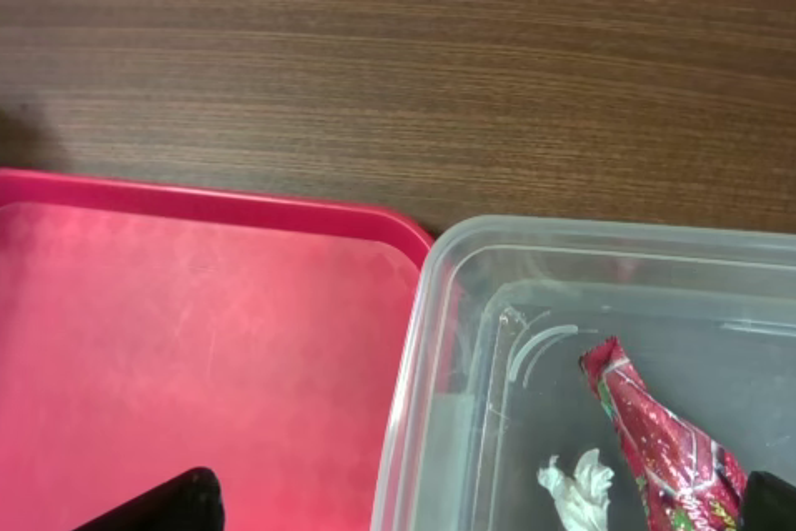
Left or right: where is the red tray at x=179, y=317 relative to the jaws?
left
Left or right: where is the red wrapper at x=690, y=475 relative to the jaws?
right
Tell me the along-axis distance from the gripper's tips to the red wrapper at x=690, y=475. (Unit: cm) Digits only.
9.3
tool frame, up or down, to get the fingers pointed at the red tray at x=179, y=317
down
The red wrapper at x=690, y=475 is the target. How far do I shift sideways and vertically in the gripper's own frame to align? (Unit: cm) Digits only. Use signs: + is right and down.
8.3, 8.1
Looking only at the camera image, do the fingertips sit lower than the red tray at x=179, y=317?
yes
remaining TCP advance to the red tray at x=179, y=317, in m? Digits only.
0.173
